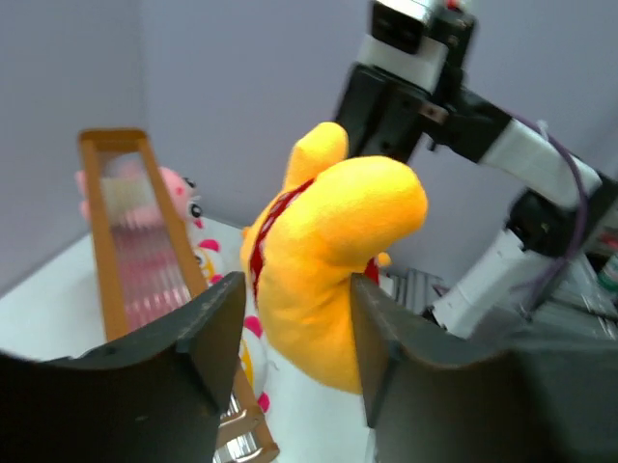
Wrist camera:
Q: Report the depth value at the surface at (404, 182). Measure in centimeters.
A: 13.1
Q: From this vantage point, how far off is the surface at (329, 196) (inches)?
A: 5.3
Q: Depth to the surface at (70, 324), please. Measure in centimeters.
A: 66.8
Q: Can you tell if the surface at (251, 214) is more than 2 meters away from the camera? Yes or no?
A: no
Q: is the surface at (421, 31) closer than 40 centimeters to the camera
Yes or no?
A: yes
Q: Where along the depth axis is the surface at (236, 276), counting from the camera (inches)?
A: 5.3
